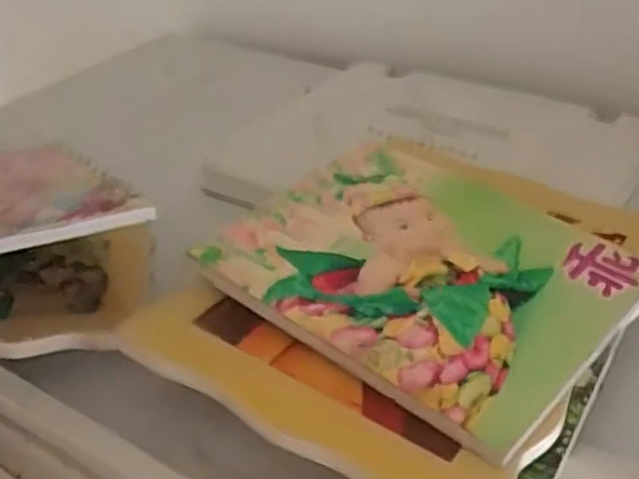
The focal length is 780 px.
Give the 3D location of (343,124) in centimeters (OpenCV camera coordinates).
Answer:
(2.5, -11.9, 81.1)

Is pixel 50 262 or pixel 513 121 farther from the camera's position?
pixel 513 121

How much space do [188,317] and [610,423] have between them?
0.28 metres

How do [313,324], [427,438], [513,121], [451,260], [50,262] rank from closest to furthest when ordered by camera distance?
[427,438] → [313,324] → [451,260] → [50,262] → [513,121]

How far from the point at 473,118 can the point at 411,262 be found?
1.152ft

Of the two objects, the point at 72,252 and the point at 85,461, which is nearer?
the point at 85,461

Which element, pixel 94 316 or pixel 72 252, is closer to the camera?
pixel 94 316

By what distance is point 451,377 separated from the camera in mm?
433

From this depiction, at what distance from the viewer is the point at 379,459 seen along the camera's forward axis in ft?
1.38

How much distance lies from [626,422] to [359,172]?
0.26 meters

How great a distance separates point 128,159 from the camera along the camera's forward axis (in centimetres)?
81.5

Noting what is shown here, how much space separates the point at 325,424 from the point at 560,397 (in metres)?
0.13

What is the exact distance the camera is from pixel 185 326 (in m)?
0.51

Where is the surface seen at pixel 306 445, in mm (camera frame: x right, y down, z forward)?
(-7, 115, 433)

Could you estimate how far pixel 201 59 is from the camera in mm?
1200

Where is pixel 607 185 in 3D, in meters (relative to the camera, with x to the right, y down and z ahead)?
(0.263, -0.050, 0.703)

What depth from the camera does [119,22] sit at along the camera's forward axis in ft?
6.98

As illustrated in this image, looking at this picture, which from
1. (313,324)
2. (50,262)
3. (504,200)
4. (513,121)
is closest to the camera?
(313,324)

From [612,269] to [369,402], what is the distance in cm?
19.3

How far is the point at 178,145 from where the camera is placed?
0.88 m

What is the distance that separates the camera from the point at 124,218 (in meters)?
0.53

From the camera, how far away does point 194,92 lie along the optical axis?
1.03 meters

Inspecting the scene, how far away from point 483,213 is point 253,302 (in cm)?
18.4
